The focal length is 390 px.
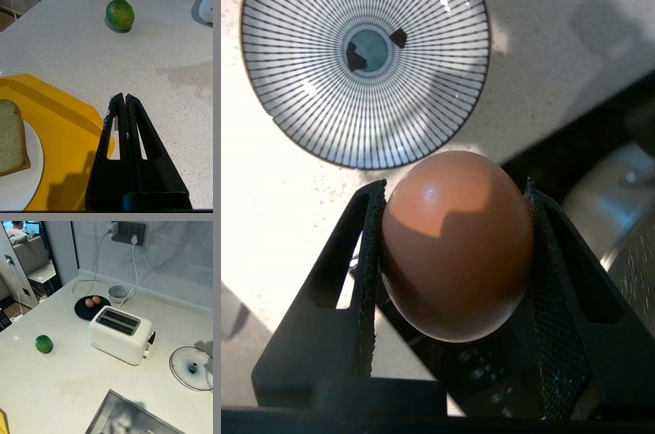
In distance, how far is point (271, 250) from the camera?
34.8 centimetres

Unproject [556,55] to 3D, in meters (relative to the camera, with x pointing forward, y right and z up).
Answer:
(0.335, 0.100, 0.137)

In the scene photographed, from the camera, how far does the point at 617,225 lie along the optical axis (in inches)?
10.74

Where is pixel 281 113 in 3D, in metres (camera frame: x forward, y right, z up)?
(0.290, -0.120, 0.079)

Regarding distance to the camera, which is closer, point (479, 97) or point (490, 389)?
point (479, 97)

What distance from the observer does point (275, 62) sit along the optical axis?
0.935 ft

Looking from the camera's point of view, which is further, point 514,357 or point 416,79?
point 514,357

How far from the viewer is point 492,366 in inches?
17.28

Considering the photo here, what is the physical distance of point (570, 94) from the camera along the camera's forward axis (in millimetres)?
350

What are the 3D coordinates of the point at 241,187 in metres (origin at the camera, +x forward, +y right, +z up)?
(0.324, -0.168, 0.026)

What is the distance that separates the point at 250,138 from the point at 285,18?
0.097 meters

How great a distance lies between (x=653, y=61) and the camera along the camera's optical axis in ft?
1.161

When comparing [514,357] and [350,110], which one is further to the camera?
[514,357]

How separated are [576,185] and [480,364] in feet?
0.732

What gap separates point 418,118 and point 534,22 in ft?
0.406

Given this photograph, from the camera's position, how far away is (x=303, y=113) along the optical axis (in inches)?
11.84

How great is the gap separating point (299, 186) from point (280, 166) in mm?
23

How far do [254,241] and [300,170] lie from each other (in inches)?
3.13

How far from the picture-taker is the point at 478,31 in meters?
0.292

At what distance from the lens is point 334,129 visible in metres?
0.310

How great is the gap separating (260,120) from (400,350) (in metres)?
0.266
